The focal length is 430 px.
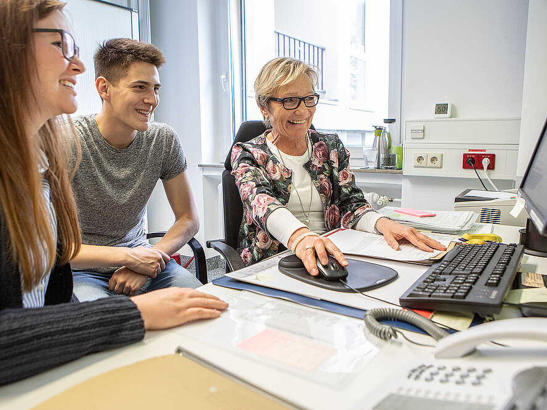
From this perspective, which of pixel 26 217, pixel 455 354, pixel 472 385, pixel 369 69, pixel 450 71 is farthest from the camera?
pixel 369 69

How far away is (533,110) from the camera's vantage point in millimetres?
1686

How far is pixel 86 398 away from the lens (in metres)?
0.52

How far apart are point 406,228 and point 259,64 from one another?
219 centimetres

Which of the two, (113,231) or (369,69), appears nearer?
(113,231)

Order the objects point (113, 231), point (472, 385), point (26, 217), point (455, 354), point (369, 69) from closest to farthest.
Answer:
point (472, 385) < point (455, 354) < point (26, 217) < point (113, 231) < point (369, 69)

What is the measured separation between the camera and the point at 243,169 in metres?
1.50

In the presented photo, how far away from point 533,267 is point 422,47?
4.66 feet

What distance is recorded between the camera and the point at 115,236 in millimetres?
1642

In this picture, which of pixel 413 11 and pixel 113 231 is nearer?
pixel 113 231

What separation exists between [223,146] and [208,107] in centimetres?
31

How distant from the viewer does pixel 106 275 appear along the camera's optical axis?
1.54m

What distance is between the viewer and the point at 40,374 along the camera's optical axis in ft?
1.92

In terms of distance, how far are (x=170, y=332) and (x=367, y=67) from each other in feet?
7.60

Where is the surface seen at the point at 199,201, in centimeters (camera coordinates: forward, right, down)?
(321, -56, -2)

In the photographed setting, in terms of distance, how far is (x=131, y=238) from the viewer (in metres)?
1.70

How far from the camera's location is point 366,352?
0.63m

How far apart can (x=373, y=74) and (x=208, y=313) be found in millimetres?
2199

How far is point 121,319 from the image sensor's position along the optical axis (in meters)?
0.65

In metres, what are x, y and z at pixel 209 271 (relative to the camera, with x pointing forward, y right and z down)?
(3.20, -0.48, 0.50)

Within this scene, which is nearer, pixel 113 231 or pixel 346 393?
pixel 346 393

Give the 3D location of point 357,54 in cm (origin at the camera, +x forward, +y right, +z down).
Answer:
(269, 53, -95)

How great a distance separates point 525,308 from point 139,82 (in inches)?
58.3
